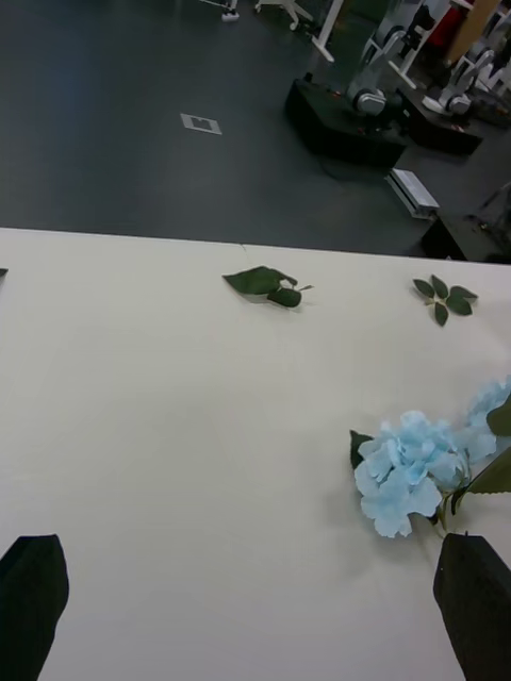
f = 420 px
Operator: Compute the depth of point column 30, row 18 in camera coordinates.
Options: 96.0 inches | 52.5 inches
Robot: 96.0 inches
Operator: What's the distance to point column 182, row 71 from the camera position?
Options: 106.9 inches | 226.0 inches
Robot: 106.9 inches
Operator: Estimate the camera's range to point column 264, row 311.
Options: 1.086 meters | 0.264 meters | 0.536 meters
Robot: 0.536 meters
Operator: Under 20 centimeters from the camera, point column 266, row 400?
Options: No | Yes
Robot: No
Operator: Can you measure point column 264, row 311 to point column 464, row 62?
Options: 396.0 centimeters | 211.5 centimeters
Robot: 396.0 centimeters
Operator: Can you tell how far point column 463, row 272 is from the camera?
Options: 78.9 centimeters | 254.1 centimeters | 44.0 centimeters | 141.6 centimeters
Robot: 78.9 centimeters
